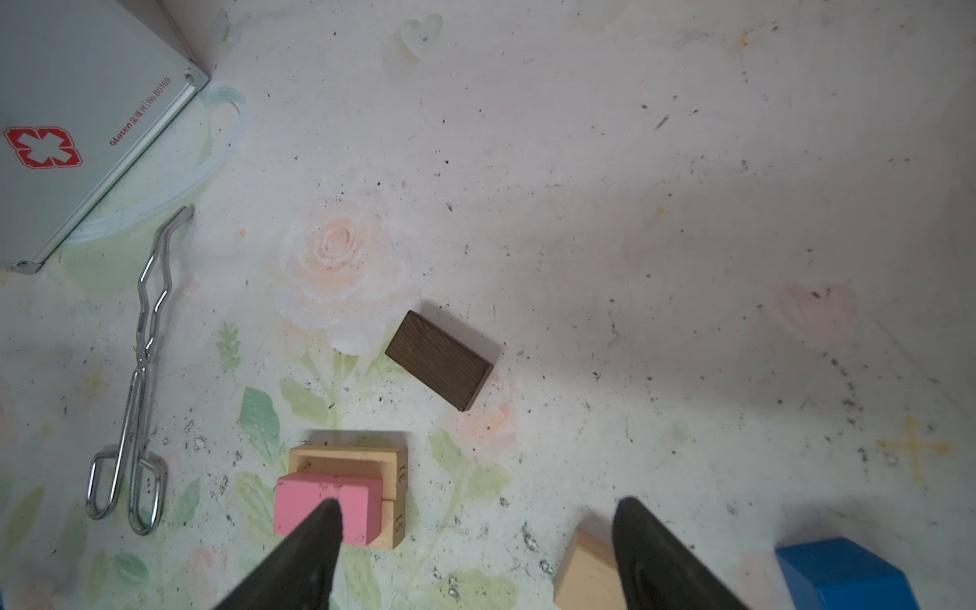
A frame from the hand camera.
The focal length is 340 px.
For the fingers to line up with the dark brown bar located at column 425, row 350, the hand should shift 29 mm to the left.
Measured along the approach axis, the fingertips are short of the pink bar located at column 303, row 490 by 72 mm.
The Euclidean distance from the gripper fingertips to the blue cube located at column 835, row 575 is 155 mm.
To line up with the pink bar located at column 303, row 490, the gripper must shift left.
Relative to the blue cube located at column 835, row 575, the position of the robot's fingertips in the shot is higher.
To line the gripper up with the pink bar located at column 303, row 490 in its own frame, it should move 96 mm to the left and 77 mm down.
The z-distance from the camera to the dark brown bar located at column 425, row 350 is 201 mm.
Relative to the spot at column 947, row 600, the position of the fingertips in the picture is higher.
